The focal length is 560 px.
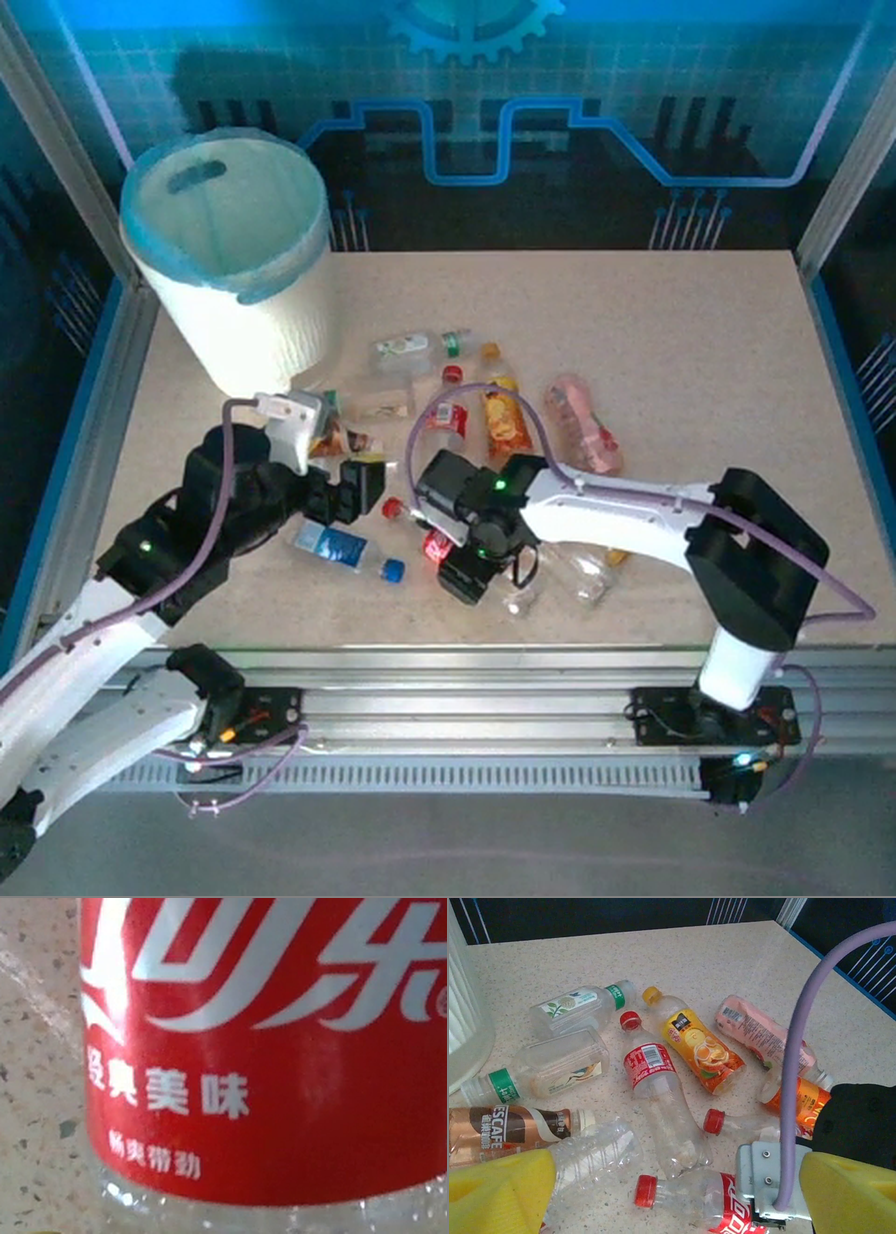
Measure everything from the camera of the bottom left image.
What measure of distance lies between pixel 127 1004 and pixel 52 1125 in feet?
0.253

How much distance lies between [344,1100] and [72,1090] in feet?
0.265

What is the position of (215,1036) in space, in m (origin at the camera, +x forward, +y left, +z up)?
(0.056, 0.001, 0.003)

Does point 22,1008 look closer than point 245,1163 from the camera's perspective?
No

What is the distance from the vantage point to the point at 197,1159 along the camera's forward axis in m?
0.061

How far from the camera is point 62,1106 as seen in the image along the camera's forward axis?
0.126 m

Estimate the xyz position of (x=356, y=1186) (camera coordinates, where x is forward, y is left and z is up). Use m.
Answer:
(0.062, -0.015, -0.013)

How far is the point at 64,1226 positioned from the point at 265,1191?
0.088 metres

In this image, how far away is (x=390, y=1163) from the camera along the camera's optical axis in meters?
0.062

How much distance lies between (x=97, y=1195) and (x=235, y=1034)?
88mm

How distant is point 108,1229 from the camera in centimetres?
13.2

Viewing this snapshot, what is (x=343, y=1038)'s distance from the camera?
5.6 centimetres

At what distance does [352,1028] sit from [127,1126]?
1.07 inches

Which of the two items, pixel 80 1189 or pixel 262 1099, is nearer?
pixel 262 1099

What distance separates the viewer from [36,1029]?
0.397ft

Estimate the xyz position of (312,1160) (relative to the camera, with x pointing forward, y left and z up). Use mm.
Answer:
(60, -10, -10)

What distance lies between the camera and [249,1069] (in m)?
0.057

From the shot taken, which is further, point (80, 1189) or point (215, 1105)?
point (80, 1189)

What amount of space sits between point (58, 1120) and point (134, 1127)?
0.228 ft

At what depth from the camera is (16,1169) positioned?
131 mm

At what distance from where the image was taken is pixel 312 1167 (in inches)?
2.37
